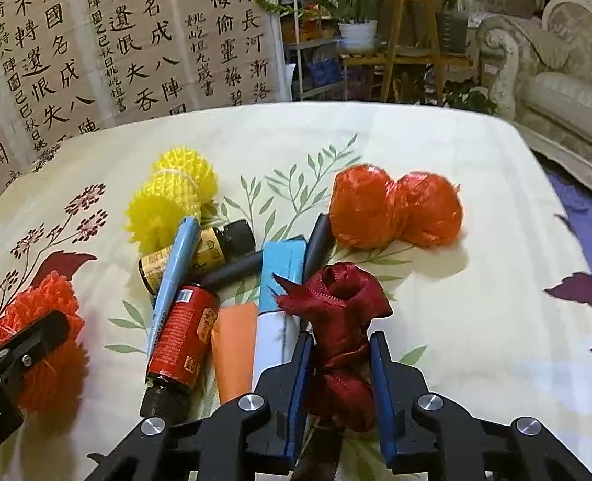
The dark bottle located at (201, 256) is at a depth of 18.1 cm.
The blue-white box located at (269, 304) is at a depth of 14.5 cm.
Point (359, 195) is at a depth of 16.1 cm.
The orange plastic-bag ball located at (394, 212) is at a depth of 16.7 cm.
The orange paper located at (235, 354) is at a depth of 13.2 cm.
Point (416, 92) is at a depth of 126.1 cm.
